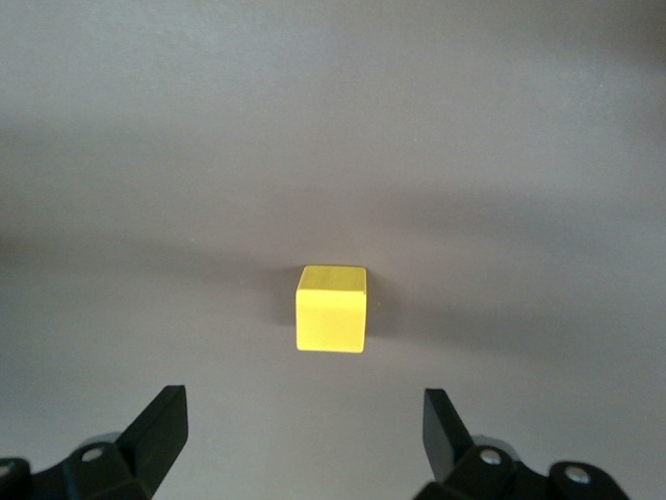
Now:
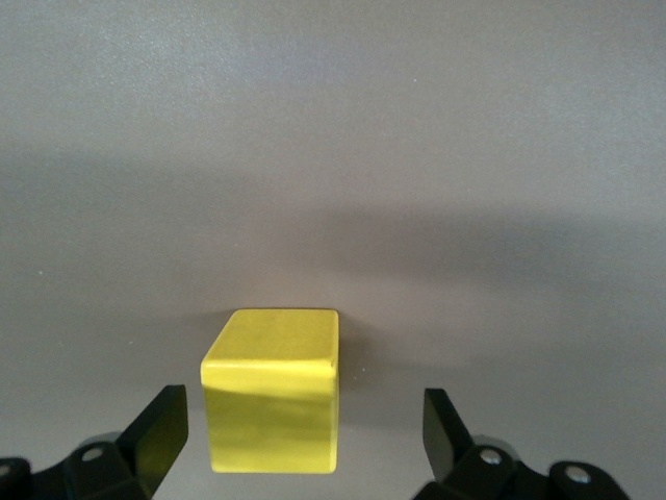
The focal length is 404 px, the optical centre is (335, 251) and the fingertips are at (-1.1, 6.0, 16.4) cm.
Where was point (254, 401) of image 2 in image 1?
[322, 311]
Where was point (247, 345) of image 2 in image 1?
[318, 283]
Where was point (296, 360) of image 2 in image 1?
[345, 291]
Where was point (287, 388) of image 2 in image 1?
[340, 305]
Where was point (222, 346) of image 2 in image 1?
[305, 282]
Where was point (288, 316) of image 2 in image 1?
[337, 269]
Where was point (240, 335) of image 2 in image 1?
[313, 278]
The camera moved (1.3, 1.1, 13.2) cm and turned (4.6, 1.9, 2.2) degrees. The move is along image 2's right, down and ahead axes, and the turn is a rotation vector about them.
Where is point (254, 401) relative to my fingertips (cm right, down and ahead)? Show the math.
In image 1: (322, 311)
Lens distortion: small
With the camera's turn undone = (322, 311) rotated by (-4.6, -1.9, -2.2) degrees = (311, 345)
Shift in x = 311 - 254 = 57 px
Pixels from centre = 311 - 335 = -24 px
Depth = (focal length · move right - pixels from centre · move ahead) / shift = (404 · 1.3 - (-24) · 13.2) / 57 = (525.2 - (-316.8)) / 57 = 842 / 57 = 14.8 cm
Right of the camera = (x - centre x) · depth / focal length = (254 - 335) · 14.8 / 404 = -3.0 cm
Down from the camera = (y - centre y) · depth / focal length = (401 - 251) · 14.8 / 404 = 5.5 cm
Offset = (right, down, depth) - fingertips = (-3.0, 5.5, 14.8) - (-1.1, 6.0, 16.4) = (-1.9, -0.5, -1.6) cm
Between the fingers? yes
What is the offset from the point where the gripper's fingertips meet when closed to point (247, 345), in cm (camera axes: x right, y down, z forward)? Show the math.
In image 1: (318, 283)
Lens distortion: small
With the camera's turn undone = (318, 283) rotated by (-4.6, -1.9, -2.2) degrees = (306, 317)
Shift in x = 306 - 247 = 59 px
Pixels from centre = 306 - 335 = -29 px
Depth = (focal length · move right - pixels from centre · move ahead) / shift = (404 · 1.3 - (-29) · 13.2) / 59 = (525.2 - (-382.8)) / 59 = 908 / 59 = 15.4 cm
Right of the camera = (x - centre x) · depth / focal length = (247 - 335) · 15.4 / 404 = -3.4 cm
Down from the camera = (y - centre y) · depth / focal length = (345 - 251) · 15.4 / 404 = 3.6 cm
Offset = (right, down, depth) - fingertips = (-3.4, 3.6, 15.4) - (-1.1, 6.0, 16.4) = (-2.3, -2.4, -1.0) cm
Between the fingers? no
